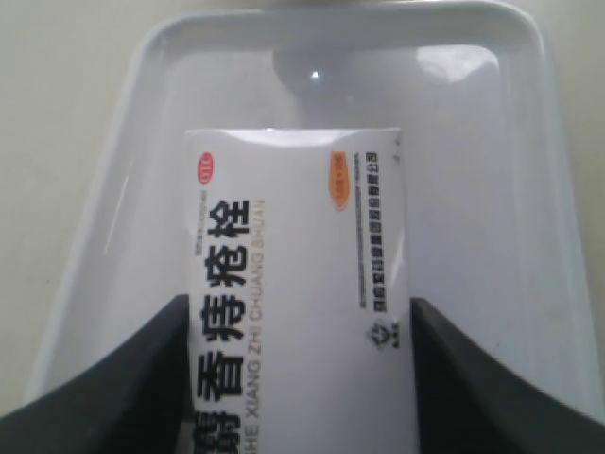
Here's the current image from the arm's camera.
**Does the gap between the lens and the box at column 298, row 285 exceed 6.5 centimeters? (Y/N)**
Y

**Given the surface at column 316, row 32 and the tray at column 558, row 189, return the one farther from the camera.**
the surface at column 316, row 32

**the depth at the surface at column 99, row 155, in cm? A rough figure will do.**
around 22 centimeters

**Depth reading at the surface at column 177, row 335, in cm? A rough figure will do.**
around 9 centimeters

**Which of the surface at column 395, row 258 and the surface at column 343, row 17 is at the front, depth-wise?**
the surface at column 395, row 258

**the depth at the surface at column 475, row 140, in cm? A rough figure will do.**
around 20 centimeters

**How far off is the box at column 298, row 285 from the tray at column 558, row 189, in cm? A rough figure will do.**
around 13 centimeters

